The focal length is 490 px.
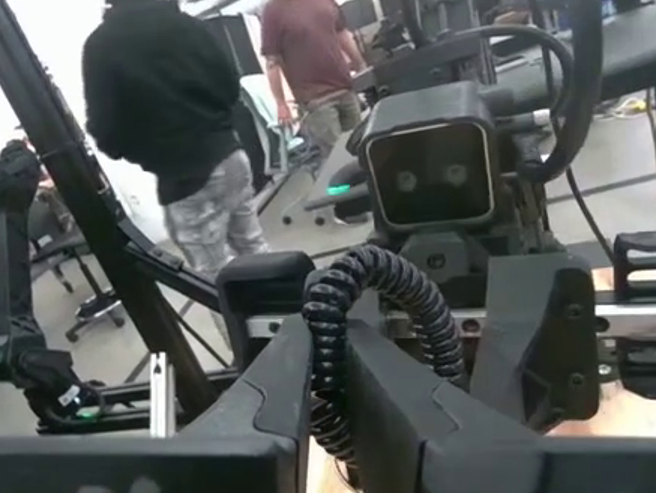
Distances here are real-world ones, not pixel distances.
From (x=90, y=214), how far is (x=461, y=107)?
15.56 inches

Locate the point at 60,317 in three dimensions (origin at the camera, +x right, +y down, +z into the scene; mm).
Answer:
(-1995, 532, 3433)

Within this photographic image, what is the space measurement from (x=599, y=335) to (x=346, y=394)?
0.411 feet

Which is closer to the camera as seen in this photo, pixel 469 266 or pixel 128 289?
pixel 469 266

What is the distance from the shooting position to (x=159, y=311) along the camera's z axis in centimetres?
51.0

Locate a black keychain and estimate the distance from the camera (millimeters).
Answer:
(380, 313), 177 millimeters

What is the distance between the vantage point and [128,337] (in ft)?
9.568

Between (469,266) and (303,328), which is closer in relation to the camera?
(303,328)

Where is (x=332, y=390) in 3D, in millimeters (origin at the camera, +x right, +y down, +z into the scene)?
(1, 30, 101)

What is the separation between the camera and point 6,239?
59.2 cm

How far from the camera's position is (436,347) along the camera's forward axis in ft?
0.441

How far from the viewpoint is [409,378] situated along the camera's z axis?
3.03 inches

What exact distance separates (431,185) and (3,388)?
3.476 meters

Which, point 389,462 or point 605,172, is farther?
point 605,172

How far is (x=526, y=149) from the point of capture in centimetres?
19.2

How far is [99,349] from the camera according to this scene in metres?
2.889

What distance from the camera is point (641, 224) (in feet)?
7.738

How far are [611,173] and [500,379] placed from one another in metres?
3.171
